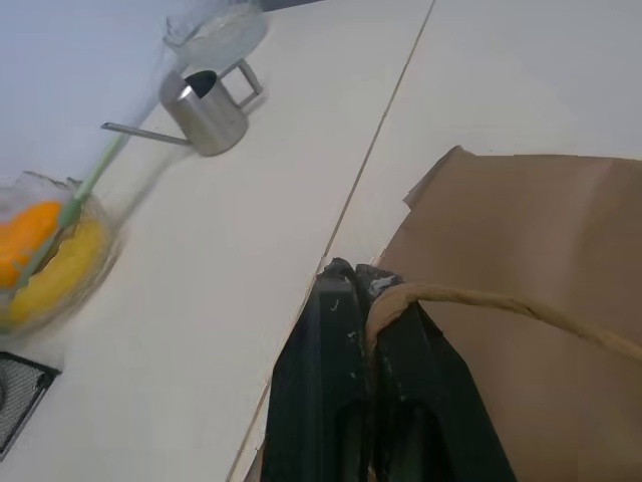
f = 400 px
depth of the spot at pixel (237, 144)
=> 0.477 m, roughly.
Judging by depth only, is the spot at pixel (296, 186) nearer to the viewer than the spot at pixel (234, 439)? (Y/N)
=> N.
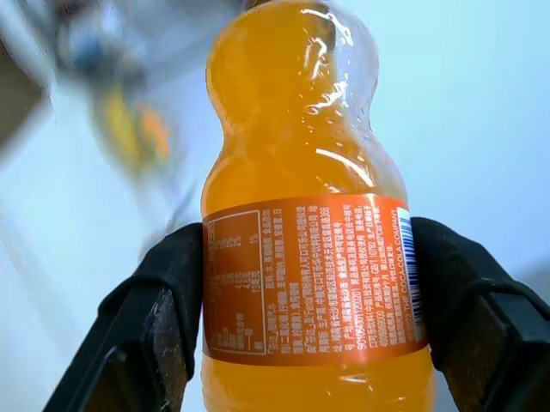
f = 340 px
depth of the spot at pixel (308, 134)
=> 0.090 m, roughly.
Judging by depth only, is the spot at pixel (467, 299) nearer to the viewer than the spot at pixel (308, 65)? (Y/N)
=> Y.
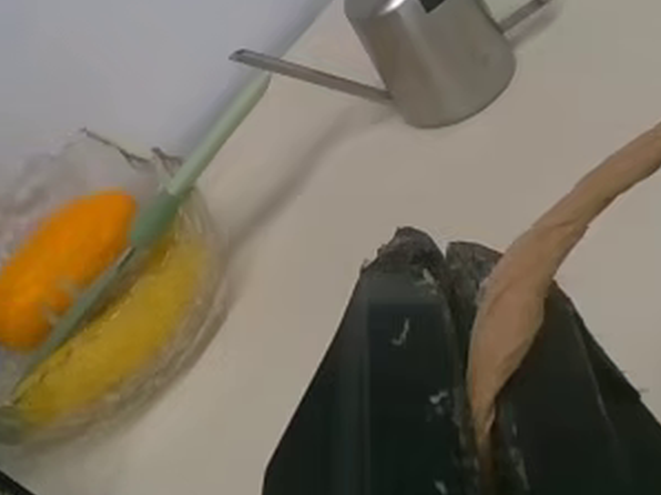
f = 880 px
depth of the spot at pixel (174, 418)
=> 0.452 m, roughly.
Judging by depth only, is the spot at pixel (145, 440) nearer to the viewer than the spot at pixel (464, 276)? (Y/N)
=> N.
